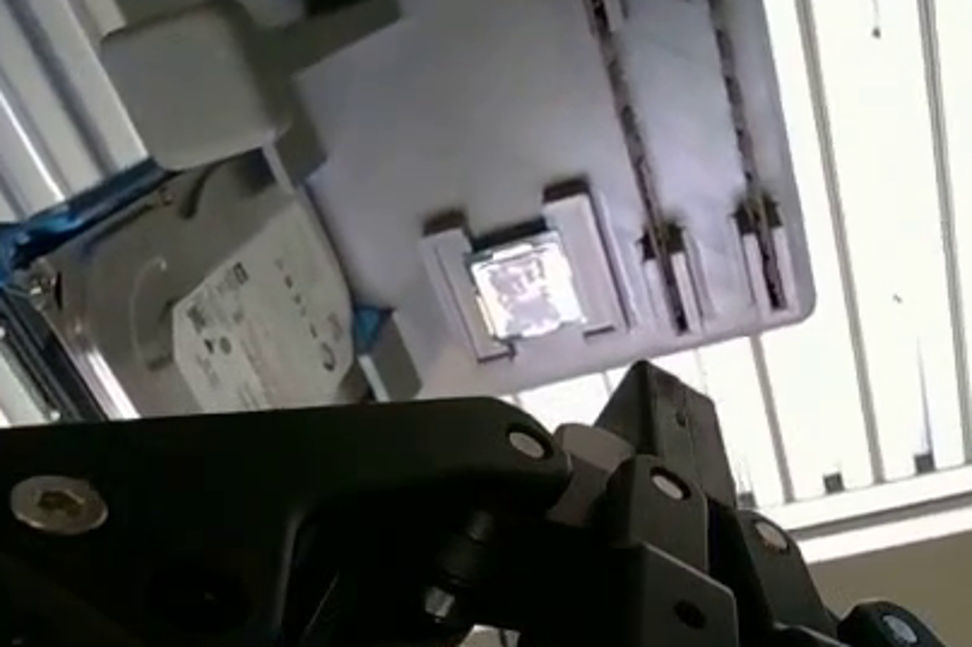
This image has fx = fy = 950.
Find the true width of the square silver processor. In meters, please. Approximately 0.037 meters.
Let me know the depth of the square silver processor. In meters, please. Approximately 0.348 meters.
